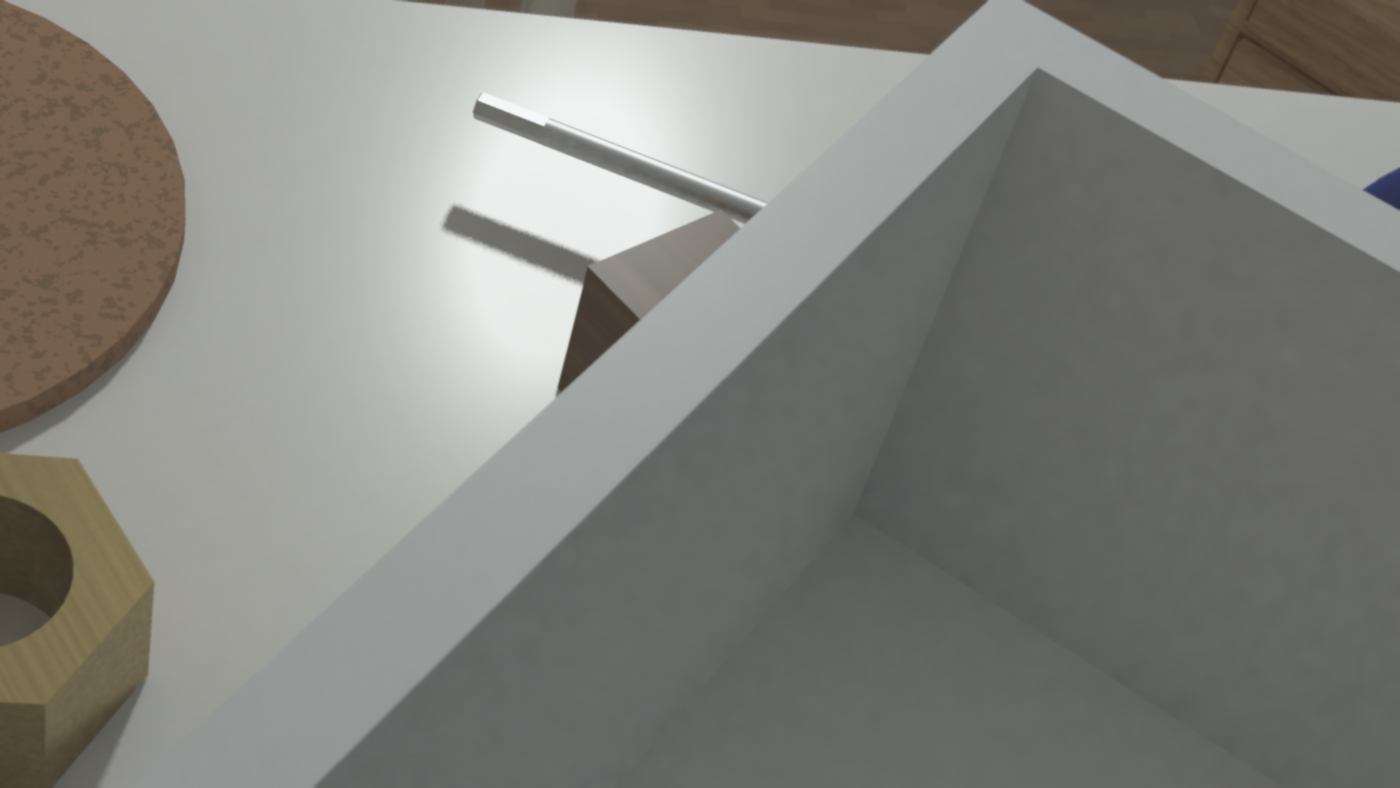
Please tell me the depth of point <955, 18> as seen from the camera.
77 in
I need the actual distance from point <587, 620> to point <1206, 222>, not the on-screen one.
3 in
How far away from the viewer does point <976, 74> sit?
9 in
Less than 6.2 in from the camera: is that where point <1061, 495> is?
nope
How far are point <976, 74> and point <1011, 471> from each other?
2 in
